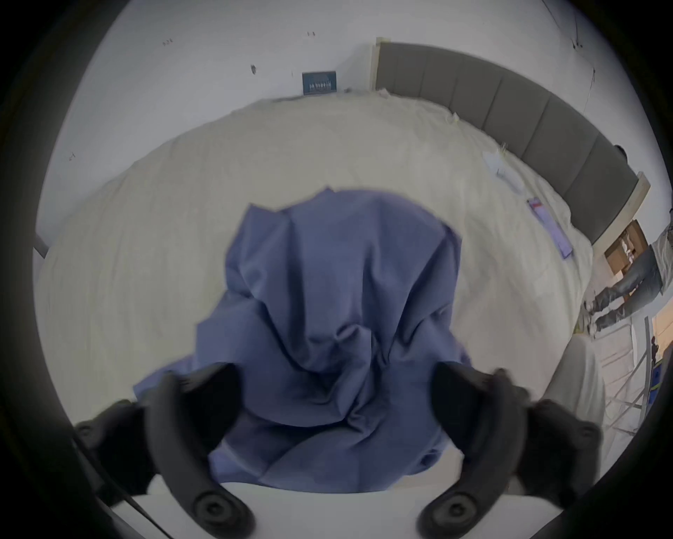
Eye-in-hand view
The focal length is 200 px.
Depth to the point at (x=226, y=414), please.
66 millimetres from the camera.

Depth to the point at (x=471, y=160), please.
348 millimetres from the camera.

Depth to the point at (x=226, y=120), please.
505 millimetres from the camera.

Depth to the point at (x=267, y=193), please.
260 millimetres from the camera.

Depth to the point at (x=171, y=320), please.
166 millimetres from the camera.

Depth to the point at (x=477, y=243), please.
239 millimetres from the camera.

